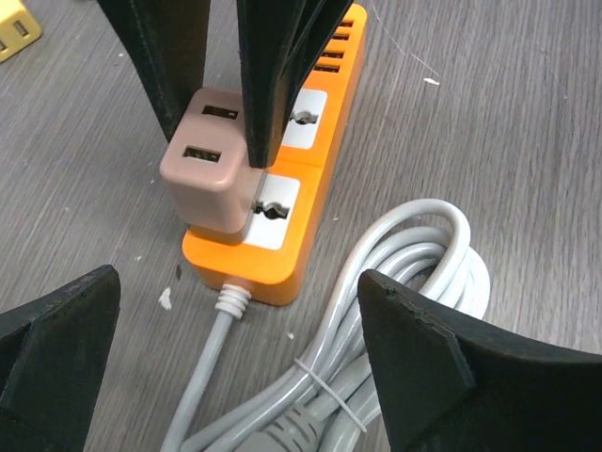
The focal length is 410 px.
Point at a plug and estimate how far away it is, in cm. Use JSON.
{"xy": [213, 183], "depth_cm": 12.8}
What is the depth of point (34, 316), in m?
0.095
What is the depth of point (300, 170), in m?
0.175
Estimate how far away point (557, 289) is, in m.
0.174
